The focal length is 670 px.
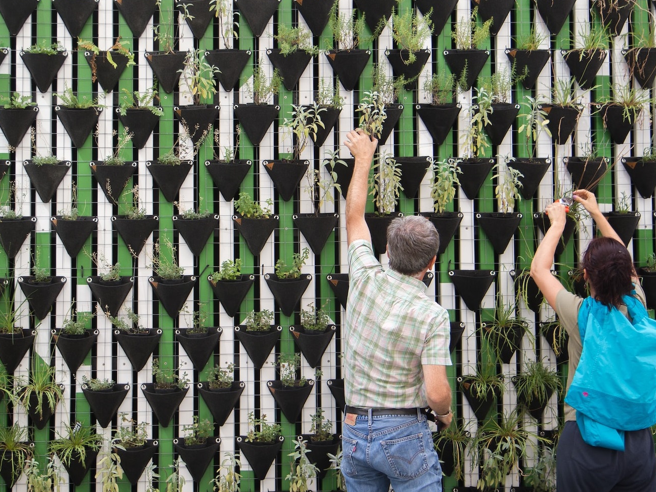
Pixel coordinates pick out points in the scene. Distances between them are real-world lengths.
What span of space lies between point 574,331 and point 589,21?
2242mm

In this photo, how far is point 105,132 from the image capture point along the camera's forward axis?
4.18 m

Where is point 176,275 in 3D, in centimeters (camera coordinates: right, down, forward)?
(-95, 18, 411)

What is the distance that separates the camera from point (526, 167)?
14.5 ft

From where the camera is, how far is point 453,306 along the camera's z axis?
4.44 m

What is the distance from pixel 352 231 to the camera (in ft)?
11.5

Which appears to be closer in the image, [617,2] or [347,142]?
[347,142]

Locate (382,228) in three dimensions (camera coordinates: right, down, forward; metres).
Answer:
(0.34, -0.11, 4.24)

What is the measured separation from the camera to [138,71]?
13.8 feet

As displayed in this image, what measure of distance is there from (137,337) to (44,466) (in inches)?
39.4

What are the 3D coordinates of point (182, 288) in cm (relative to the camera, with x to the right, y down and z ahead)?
(-91, 26, 410)

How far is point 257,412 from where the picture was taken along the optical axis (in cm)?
423

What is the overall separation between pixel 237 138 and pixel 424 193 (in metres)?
1.27

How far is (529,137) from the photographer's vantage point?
4454 millimetres

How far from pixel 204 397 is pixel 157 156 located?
156 cm

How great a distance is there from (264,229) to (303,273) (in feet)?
1.29

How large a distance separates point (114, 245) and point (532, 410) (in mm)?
2855

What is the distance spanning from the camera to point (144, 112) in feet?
13.5

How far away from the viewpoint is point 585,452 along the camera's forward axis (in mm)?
3360
